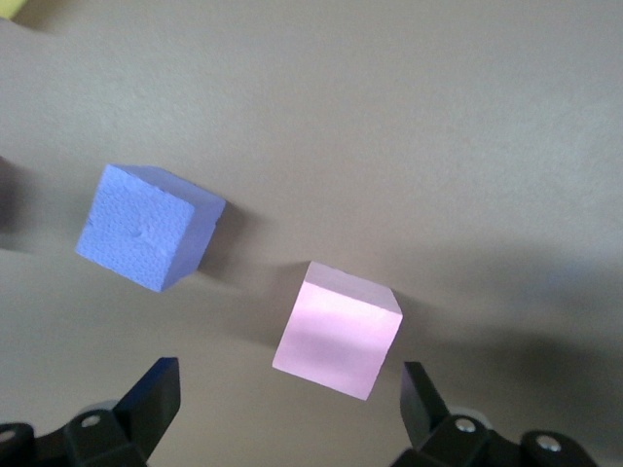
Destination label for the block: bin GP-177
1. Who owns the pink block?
The photo doesn't show that.
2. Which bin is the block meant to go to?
Bin GP-177
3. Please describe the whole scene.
A blue block and a pink block rest on a plain greyish surface, with soft shadows around them. Two black gripper fingers reach in from the bottom corners, and a bit of something yellow shows at the top left corner.
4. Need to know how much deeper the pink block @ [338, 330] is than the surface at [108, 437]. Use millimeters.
127 mm
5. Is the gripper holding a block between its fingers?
No, the gripper isn't holding anything.
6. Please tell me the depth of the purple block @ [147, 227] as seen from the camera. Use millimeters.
222 mm
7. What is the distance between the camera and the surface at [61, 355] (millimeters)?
303 mm
